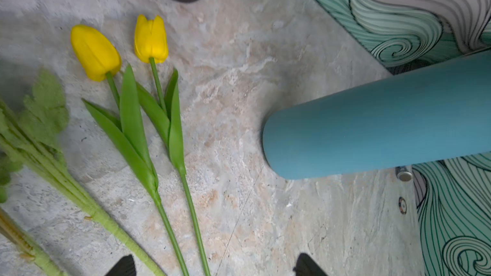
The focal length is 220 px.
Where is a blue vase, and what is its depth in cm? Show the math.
Location: (351, 131)
Endpoints: (378, 81), (398, 165)
Size in the image = sqrt((398 - 378)^2 + (165 - 81)^2) = 86 px
Actual size ≈ 8.1 cm
Distance = focal length * actual size / size in the image = 220 * 8.1 / 86 = 20.7 cm
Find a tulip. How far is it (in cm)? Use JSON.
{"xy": [151, 38], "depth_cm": 22.5}
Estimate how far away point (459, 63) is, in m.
0.173
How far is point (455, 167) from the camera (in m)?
0.618
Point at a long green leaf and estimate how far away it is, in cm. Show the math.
Location: (142, 171)
Endpoints: (97, 109), (157, 190)
Size in the image = sqrt((157 - 97)^2 + (190 - 109)^2) = 101 px
Actual size ≈ 9.1 cm
Distance = focal length * actual size / size in the image = 220 * 9.1 / 101 = 19.8 cm
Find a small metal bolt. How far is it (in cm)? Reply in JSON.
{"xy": [404, 175], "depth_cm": 56.3}
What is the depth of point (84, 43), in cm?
18.9
